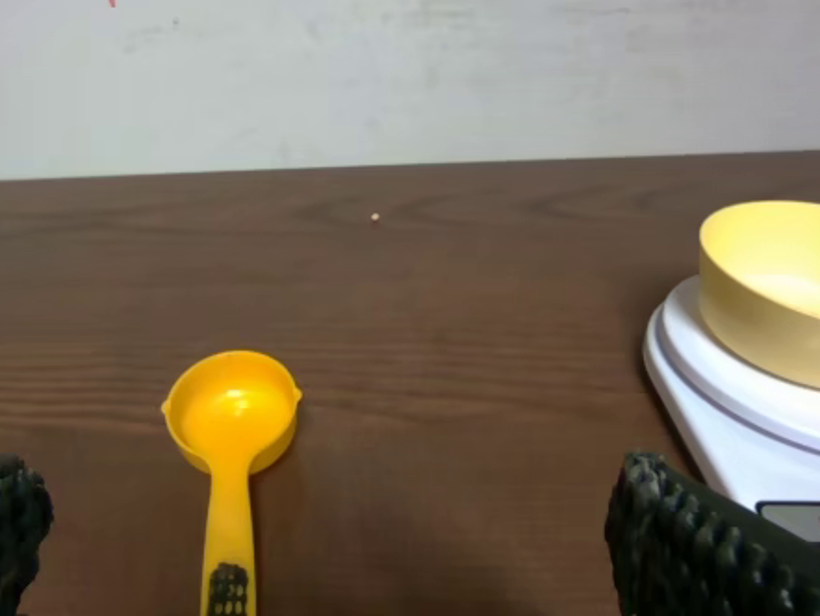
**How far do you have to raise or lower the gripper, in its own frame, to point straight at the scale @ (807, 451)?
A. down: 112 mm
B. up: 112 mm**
A

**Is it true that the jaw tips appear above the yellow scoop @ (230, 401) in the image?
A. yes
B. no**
B

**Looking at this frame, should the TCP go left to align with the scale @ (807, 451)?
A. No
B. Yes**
A

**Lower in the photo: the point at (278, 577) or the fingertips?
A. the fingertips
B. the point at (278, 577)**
B

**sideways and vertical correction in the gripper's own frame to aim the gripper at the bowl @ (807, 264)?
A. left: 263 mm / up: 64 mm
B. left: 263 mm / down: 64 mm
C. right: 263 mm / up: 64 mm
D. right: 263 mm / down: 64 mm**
D

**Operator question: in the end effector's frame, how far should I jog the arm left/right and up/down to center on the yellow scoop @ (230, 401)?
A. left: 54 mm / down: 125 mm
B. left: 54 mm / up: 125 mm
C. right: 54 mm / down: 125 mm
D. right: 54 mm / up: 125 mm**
A

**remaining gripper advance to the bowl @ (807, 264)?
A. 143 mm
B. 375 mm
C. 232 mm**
C

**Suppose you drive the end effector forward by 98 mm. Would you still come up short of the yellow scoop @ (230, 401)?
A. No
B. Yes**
B

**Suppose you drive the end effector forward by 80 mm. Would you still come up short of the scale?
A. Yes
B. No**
A

